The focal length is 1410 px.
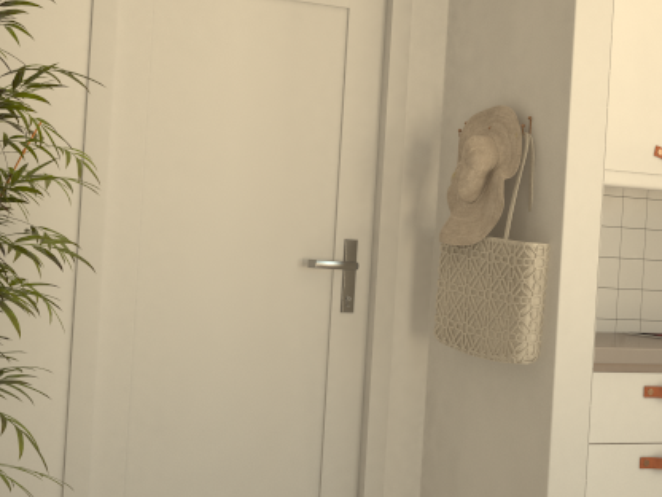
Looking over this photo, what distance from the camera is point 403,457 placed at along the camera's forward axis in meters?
4.12

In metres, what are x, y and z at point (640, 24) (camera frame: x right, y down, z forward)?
(0.88, -0.64, 4.05)

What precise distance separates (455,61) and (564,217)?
0.71 meters

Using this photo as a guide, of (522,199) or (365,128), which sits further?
(365,128)

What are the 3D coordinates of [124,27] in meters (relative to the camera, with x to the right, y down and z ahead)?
(-0.55, -0.58, 3.72)

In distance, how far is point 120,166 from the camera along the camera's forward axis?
3722 millimetres

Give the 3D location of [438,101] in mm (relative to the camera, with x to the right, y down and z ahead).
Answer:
(314, -432, 4138)

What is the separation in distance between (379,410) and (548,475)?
625mm

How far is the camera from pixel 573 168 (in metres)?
3.62

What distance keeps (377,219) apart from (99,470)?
106 centimetres

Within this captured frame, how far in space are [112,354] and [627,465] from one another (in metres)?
1.40

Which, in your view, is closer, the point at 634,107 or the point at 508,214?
the point at 508,214

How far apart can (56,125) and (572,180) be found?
4.36 ft

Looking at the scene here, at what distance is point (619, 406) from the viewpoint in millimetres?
3776

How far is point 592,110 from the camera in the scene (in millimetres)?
3639

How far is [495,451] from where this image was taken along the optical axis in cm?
382

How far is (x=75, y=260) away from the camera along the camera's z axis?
3.65m

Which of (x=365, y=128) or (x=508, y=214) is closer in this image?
(x=508, y=214)

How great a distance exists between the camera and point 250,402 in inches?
155

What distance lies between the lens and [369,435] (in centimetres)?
406

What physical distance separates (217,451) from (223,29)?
3.80 ft
